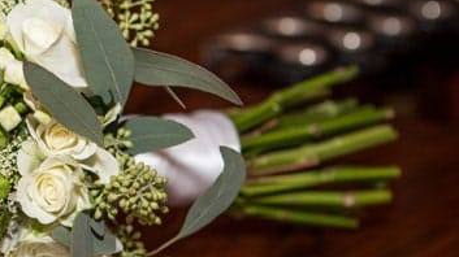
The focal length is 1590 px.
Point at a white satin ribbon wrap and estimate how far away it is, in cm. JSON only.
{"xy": [194, 155], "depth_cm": 96.6}
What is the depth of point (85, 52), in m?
0.778
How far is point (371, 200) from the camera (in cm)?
105.2
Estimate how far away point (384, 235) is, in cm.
103.9
